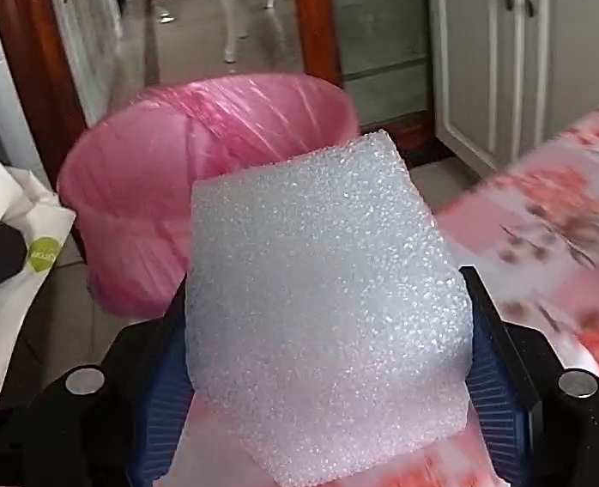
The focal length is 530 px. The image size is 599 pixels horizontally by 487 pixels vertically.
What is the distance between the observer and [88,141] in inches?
16.44

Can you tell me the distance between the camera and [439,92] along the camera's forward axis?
130.9 cm

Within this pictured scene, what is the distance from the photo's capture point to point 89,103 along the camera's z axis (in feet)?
5.79

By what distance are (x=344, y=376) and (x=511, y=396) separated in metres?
0.03

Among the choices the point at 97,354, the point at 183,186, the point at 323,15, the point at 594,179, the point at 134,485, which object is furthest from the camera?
the point at 323,15

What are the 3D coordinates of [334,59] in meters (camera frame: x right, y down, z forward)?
(0.091, -0.487, 1.351)

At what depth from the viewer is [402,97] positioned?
1541 mm

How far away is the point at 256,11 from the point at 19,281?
130.44 inches

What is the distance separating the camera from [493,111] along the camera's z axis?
109.4 centimetres

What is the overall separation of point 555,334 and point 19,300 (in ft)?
0.89

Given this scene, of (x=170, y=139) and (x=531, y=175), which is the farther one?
(x=170, y=139)

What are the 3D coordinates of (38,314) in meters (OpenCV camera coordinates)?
(-0.666, 0.204, 1.237)

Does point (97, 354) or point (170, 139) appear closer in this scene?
point (170, 139)

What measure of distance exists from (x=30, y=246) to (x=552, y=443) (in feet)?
0.55

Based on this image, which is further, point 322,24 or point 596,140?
point 322,24

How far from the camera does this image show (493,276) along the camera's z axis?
327mm

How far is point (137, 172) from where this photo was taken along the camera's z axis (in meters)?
0.47

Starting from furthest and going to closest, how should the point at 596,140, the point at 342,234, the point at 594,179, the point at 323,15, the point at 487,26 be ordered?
the point at 323,15, the point at 487,26, the point at 596,140, the point at 594,179, the point at 342,234

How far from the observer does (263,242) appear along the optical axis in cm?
11.0

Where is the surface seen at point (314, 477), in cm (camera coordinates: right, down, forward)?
(0.3, 6.4, 13.5)

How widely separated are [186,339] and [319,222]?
3.7 cm

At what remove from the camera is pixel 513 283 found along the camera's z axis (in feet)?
1.04

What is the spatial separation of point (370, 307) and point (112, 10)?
3.42 m
